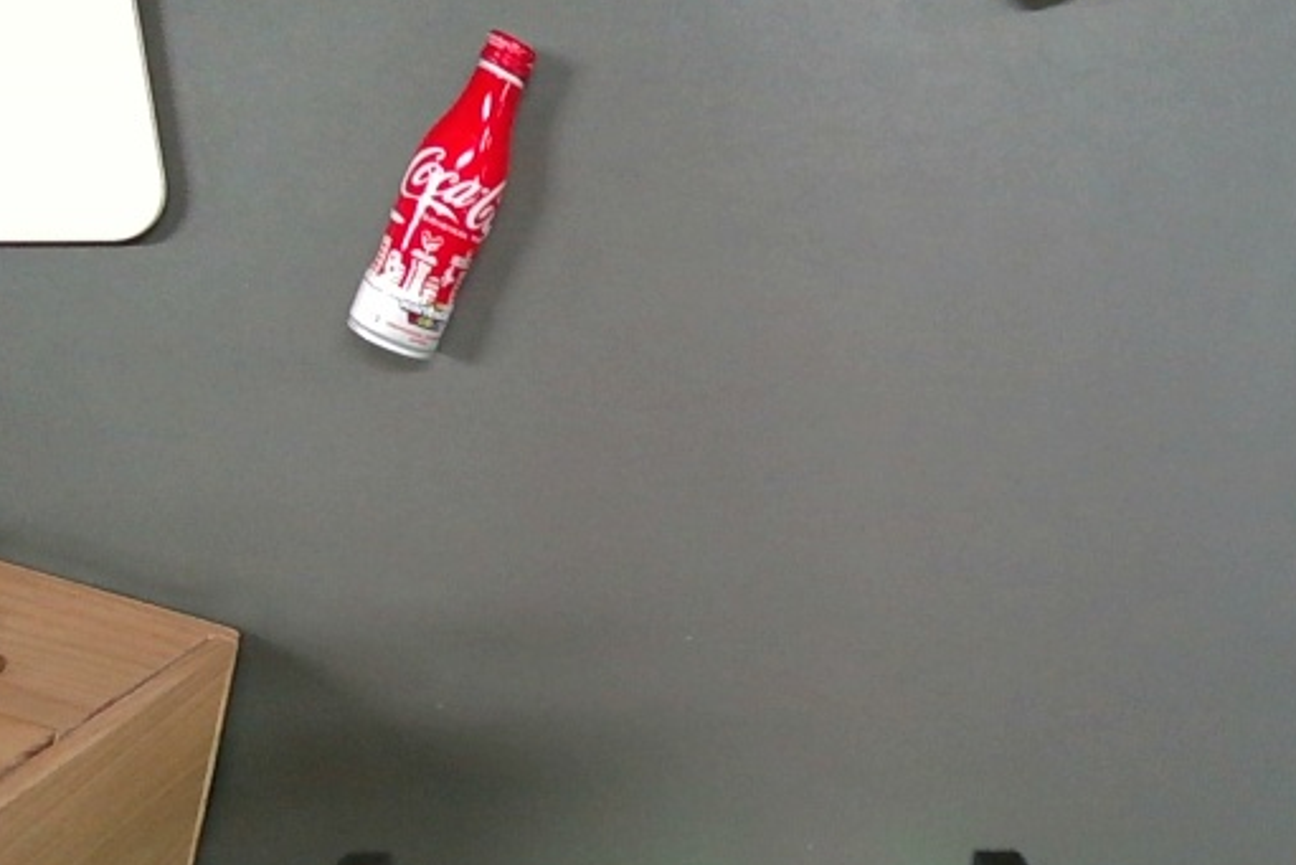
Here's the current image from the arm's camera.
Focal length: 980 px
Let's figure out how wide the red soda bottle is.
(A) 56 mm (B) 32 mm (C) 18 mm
A
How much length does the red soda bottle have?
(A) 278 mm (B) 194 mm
B
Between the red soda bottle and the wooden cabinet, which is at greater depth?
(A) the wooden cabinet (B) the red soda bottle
B
